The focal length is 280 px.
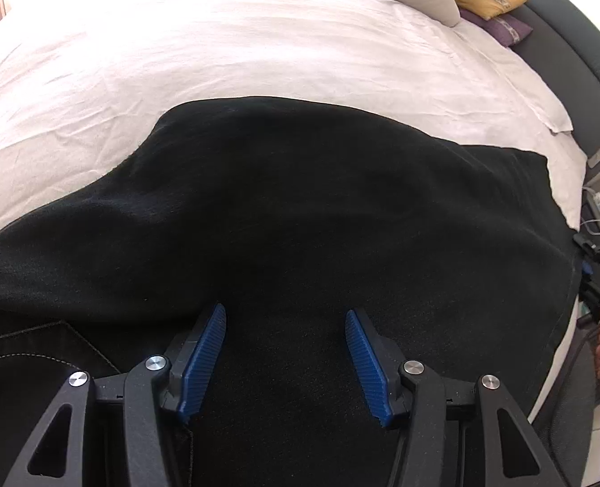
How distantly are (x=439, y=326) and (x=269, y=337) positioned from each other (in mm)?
100

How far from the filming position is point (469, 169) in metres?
0.201

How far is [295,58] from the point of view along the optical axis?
0.746ft

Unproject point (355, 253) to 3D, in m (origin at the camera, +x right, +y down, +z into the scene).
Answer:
(0.030, 0.005, 0.147)

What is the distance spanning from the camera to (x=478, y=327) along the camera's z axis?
0.502ft

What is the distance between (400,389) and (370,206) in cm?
11.1

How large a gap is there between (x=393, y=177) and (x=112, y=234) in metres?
0.165

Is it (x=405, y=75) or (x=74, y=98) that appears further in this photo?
(x=405, y=75)

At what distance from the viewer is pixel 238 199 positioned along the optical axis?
0.135 meters

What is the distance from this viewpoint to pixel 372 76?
0.257 meters

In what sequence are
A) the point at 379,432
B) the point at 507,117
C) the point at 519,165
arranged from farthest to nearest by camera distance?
1. the point at 507,117
2. the point at 519,165
3. the point at 379,432

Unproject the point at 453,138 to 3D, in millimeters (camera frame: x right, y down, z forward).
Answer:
(169, -115, 256)

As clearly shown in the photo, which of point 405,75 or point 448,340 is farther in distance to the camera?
point 405,75

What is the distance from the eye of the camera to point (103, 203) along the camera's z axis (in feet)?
0.360

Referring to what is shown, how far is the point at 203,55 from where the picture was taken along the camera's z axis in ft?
0.622

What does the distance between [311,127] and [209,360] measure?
140 millimetres

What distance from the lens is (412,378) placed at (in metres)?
0.069

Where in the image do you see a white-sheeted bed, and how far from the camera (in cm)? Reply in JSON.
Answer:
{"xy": [203, 52], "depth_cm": 19.2}
